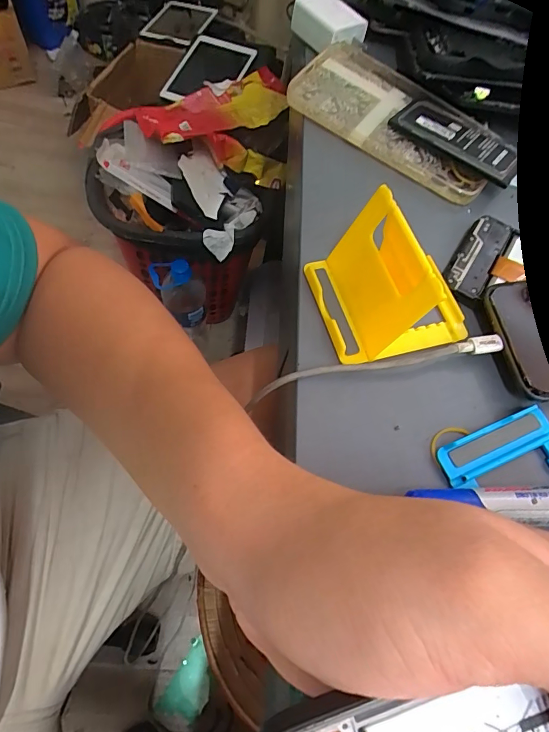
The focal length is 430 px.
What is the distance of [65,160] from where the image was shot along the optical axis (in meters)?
1.238

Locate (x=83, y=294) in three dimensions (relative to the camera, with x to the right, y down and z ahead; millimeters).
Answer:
(-112, -42, 251)

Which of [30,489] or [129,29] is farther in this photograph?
[129,29]

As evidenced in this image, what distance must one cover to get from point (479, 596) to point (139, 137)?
846 millimetres

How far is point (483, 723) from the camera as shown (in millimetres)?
104

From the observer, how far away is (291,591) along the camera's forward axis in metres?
0.105

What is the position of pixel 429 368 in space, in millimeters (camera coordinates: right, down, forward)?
(89, 1, 245)

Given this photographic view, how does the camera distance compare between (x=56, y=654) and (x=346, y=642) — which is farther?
(x=56, y=654)

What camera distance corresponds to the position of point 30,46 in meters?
1.429

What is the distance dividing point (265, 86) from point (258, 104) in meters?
0.069

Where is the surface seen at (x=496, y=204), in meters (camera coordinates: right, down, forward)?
(0.158, -0.115, 0.304)

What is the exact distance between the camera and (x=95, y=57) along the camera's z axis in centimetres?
138.6

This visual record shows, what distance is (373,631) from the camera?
9.4cm

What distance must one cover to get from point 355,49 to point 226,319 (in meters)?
0.761

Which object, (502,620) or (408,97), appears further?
(408,97)

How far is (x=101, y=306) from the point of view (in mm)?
242

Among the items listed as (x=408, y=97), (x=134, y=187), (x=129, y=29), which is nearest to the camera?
(x=408, y=97)

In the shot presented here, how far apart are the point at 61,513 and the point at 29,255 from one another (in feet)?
0.761

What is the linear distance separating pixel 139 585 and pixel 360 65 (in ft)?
1.611

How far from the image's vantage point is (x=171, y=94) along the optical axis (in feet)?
3.361

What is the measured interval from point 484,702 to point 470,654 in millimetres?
30

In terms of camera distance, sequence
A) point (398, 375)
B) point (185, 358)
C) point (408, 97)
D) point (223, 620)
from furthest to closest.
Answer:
point (223, 620) → point (408, 97) → point (398, 375) → point (185, 358)

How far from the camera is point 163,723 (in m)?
0.717
